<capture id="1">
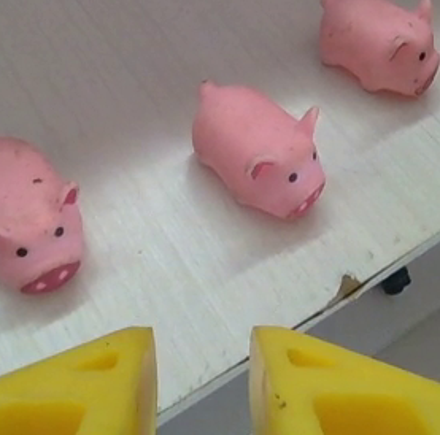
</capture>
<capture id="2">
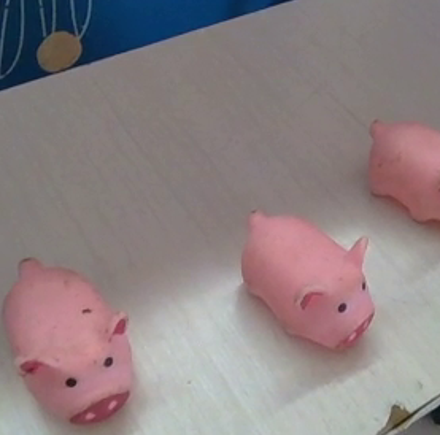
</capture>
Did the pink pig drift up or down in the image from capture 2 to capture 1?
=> up
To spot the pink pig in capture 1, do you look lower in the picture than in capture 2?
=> no
